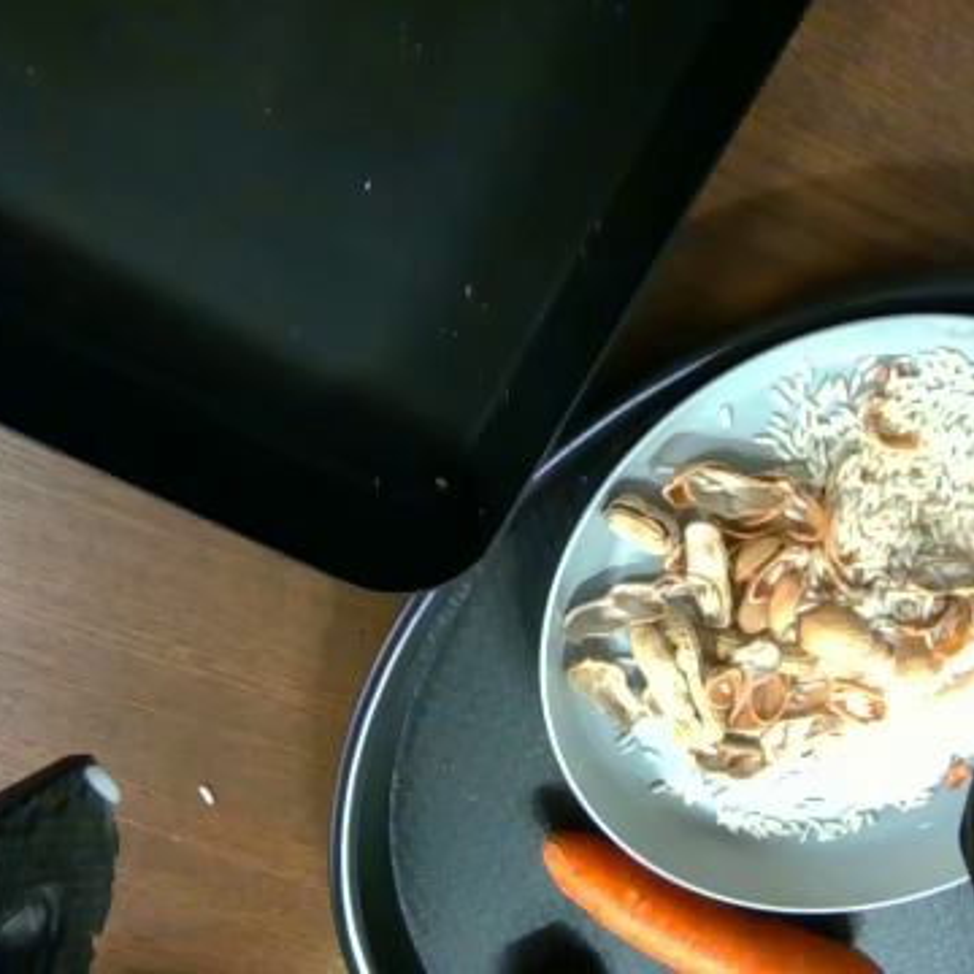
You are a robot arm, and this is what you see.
| the shallow black tray at 220,271 distance (gripper tips) | 16.9 cm |
